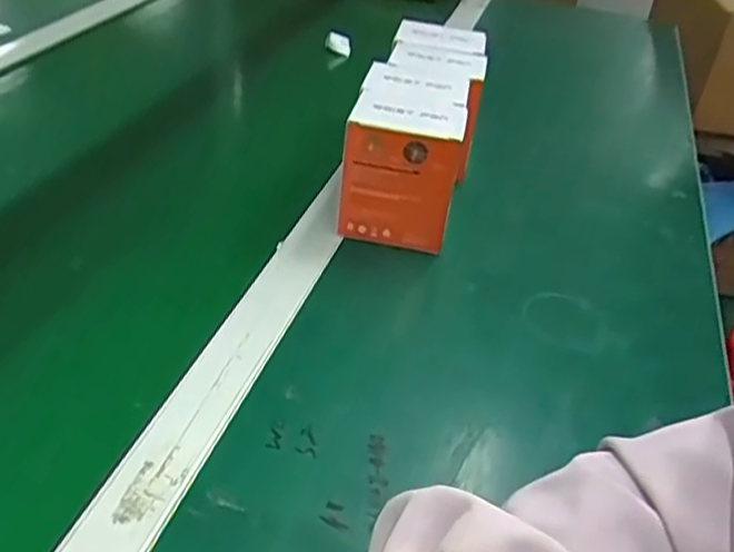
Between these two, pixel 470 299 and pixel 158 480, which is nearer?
pixel 158 480

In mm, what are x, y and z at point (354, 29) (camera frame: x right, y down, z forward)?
(-23, -441, 1330)

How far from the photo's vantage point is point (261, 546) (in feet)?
1.242

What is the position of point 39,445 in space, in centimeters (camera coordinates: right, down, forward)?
(-54.3, 28.1, 123.2)

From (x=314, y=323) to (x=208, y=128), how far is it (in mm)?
1191

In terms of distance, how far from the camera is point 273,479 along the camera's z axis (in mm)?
409

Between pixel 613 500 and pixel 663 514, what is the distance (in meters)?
0.020

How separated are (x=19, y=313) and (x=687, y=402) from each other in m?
1.102

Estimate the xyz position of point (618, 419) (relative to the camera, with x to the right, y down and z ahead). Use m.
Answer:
(0.161, 0.092, 0.476)

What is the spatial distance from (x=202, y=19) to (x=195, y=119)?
25.9 cm

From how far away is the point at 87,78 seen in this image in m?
1.610

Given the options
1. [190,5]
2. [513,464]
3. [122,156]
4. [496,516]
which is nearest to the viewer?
[496,516]

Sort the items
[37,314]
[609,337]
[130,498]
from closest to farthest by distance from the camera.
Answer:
[130,498], [609,337], [37,314]

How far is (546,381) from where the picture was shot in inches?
19.66

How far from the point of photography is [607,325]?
537mm

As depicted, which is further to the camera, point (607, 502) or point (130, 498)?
point (130, 498)

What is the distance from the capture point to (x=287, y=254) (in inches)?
22.93

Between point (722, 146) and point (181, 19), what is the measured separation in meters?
1.038

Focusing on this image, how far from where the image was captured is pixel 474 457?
435 millimetres

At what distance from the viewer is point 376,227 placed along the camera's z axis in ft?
1.965

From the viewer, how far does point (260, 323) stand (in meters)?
0.514

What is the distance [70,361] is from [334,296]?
2.757 feet

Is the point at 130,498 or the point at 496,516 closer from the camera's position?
the point at 496,516
